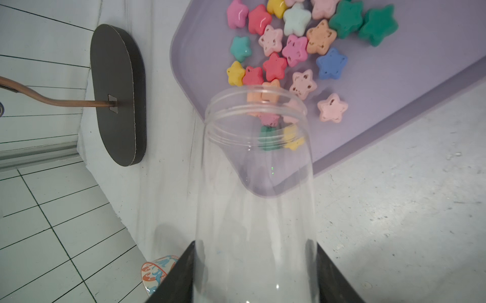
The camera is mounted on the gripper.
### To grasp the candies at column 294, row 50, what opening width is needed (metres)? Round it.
Around 0.02 m.

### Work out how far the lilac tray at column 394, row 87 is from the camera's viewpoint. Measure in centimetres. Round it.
Around 13 cm.

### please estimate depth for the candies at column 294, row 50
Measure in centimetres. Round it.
Around 14 cm.

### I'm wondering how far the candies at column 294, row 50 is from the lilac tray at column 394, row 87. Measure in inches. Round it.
Around 3 in.

